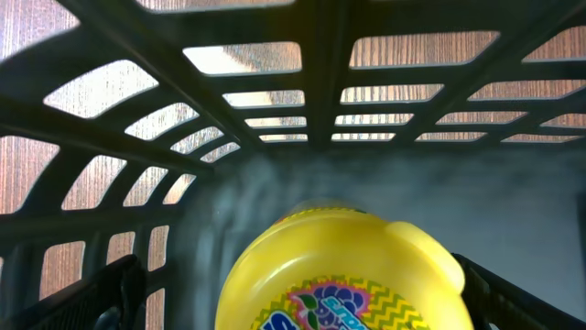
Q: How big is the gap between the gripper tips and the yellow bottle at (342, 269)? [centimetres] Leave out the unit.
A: 4.2
